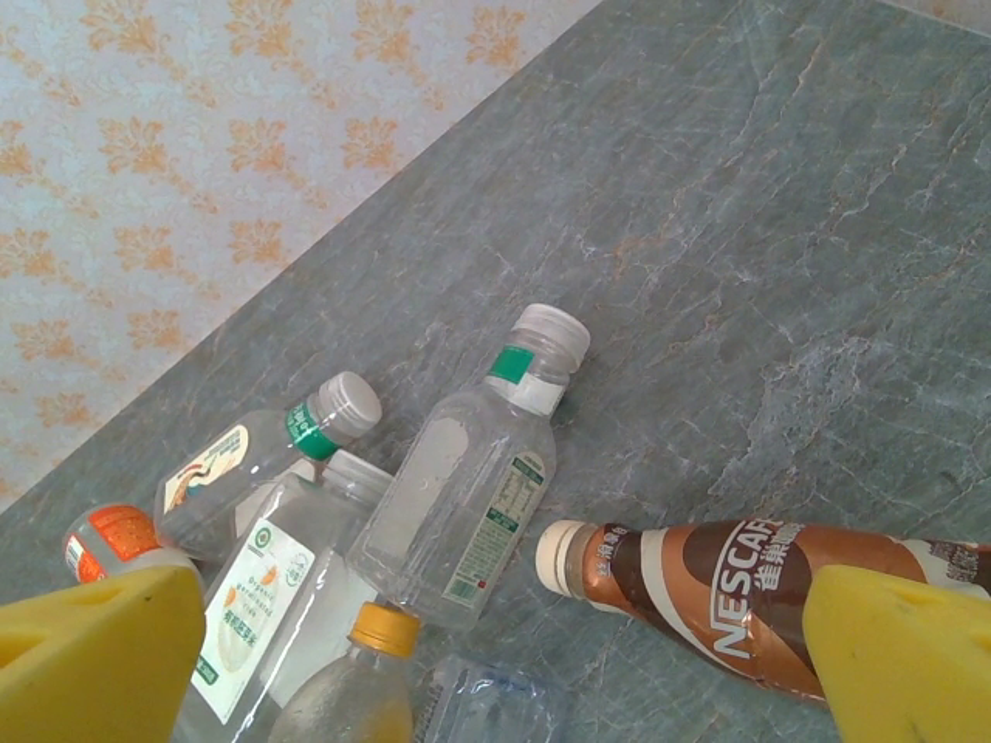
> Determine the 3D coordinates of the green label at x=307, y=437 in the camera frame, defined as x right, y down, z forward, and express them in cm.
(-12.0, 4.4, 37.3)
